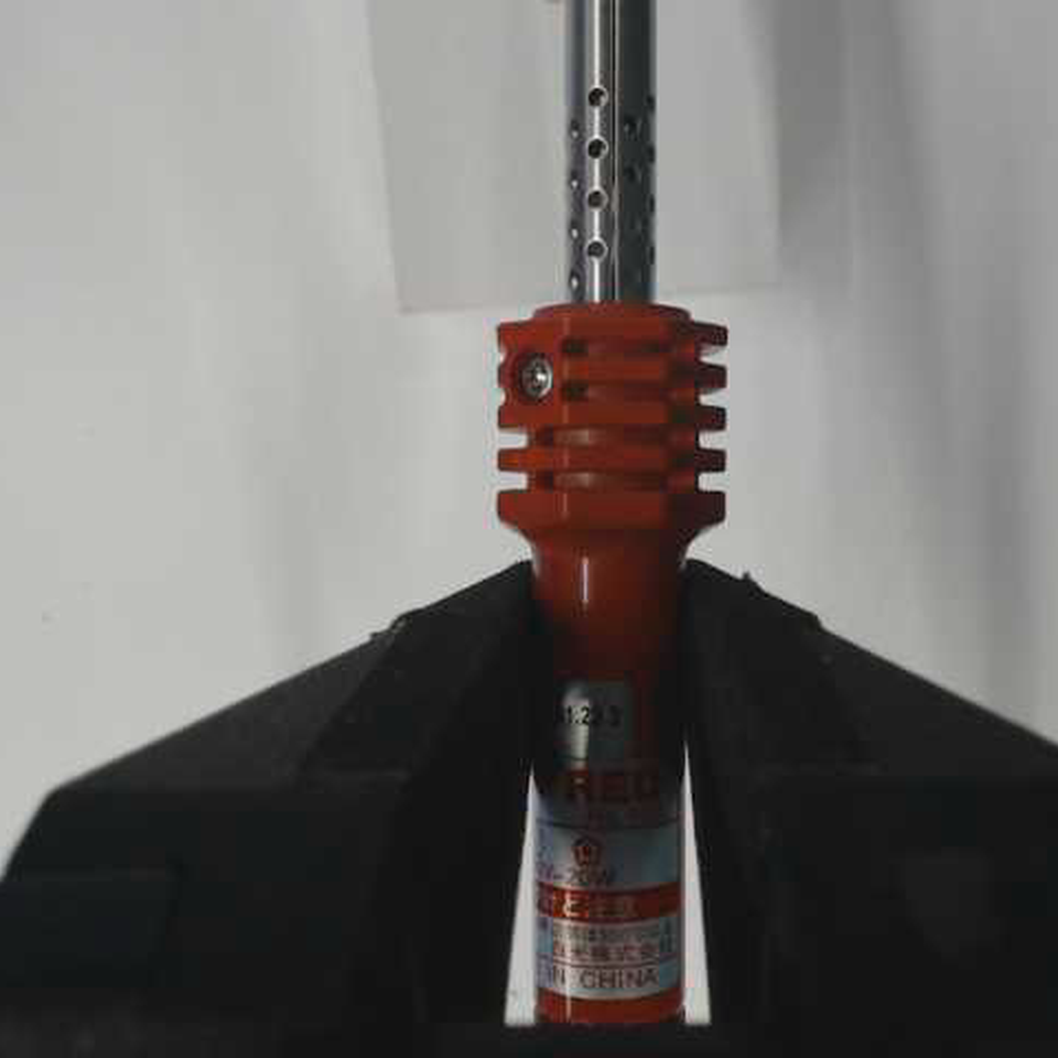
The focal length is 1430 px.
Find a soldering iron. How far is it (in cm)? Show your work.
Position in the image: (607, 664)
Opposite edges: (499, 512), (721, 512)
Apparent size = 721 - 499 = 222 px
Physical size ≈ 2.3 cm
Distance from the camera = focal length * physical size / apparent size = 1430 * 2.3 / 222 = 14.8 cm
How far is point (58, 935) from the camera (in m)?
0.07
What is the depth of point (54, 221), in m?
0.22
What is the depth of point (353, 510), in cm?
23.4
